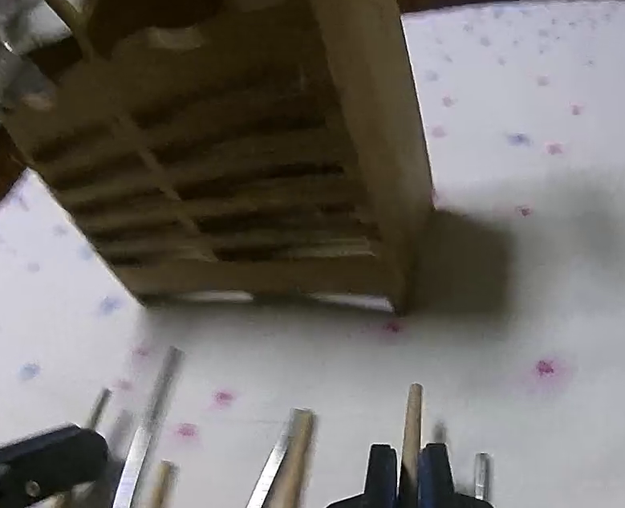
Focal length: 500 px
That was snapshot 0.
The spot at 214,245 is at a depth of seven inches.
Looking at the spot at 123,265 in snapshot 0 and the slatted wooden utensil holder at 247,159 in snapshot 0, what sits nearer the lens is the slatted wooden utensil holder at 247,159 in snapshot 0.
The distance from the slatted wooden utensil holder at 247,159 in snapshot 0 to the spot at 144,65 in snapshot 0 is two inches.
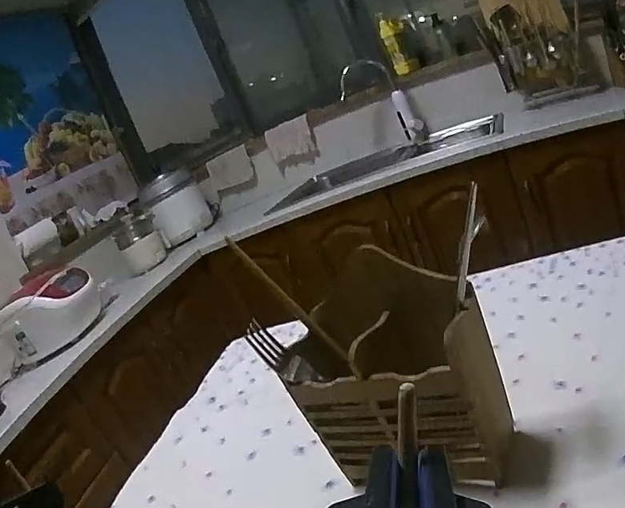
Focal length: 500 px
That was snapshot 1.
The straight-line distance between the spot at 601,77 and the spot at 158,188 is sixty-nine inches.
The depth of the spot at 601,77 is fifty-eight inches.
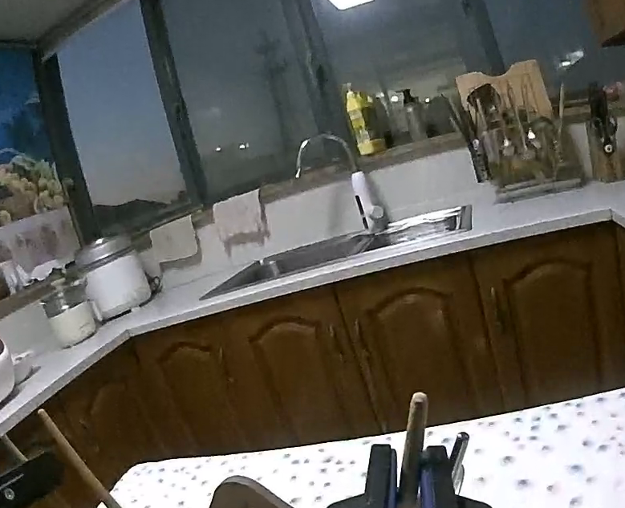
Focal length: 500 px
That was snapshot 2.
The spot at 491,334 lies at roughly forty-six inches from the camera.
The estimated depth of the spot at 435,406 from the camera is forty-nine inches.
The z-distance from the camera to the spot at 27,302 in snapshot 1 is forty-nine inches.
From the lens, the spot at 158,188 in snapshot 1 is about seventy-eight inches away.
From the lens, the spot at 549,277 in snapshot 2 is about forty-three inches away.
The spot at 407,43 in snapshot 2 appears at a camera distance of sixty-nine inches.
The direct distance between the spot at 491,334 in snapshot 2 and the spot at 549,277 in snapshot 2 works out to eight inches.
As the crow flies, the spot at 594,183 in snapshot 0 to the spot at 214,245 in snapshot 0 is six inches.
